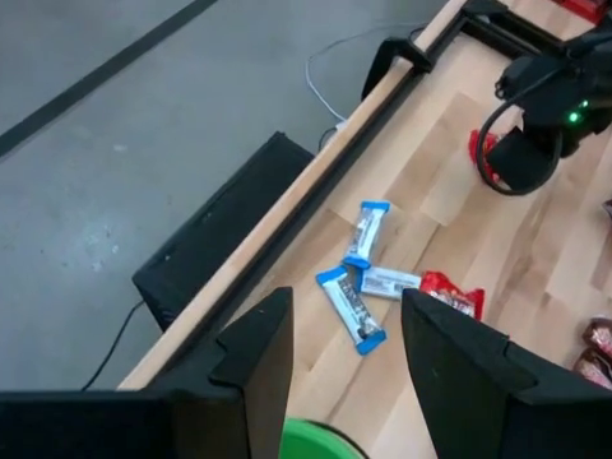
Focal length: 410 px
Which way should the red candy at (440, 282) slide to reach the farther side edge of the photo, right or left?
left
If a marble started at the red candy at (440, 282) and rolled straight toward the left edge of the photo, would it cross the photo's centre line?
yes
